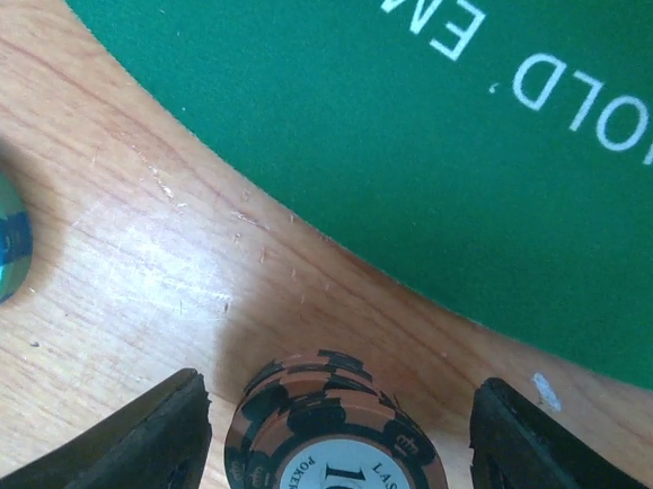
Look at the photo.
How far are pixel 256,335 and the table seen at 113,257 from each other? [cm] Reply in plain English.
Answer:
As the crow flies, pixel 256,335 to the table seen at 113,257 is 3.8 centimeters.
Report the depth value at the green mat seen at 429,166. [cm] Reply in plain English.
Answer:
Seen from the camera, the green mat seen at 429,166 lies at a depth of 9.0 centimeters.
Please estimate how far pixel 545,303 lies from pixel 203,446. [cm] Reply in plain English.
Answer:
Straight-line distance, pixel 545,303 to pixel 203,446: 7.8 centimeters.
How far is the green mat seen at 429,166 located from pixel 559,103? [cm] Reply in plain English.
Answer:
distance from the green mat seen at 429,166 to pixel 559,103 is roughly 2.8 centimeters
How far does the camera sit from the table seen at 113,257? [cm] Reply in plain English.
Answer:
Looking through the camera, the table seen at 113,257 is about 10.4 centimeters away.
